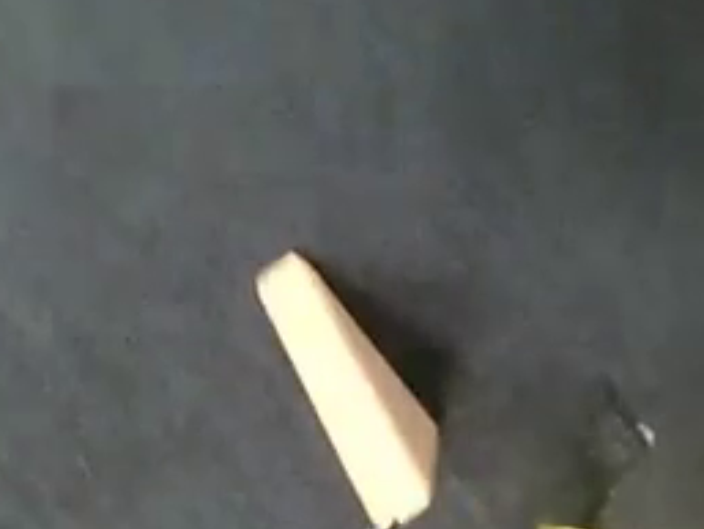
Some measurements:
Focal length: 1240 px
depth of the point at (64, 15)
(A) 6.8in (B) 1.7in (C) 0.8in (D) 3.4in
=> A
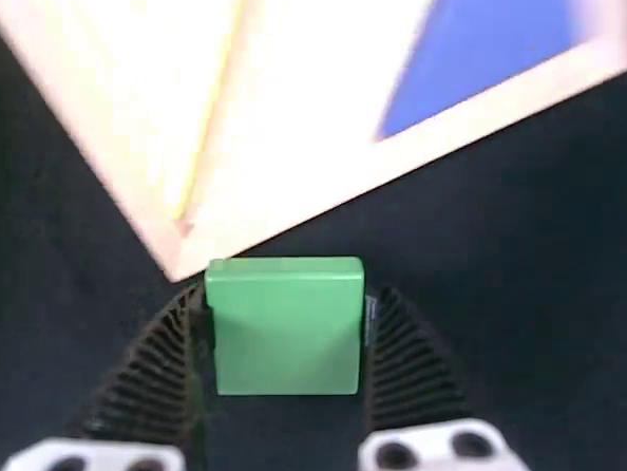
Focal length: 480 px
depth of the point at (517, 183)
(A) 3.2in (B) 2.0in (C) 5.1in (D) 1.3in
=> C
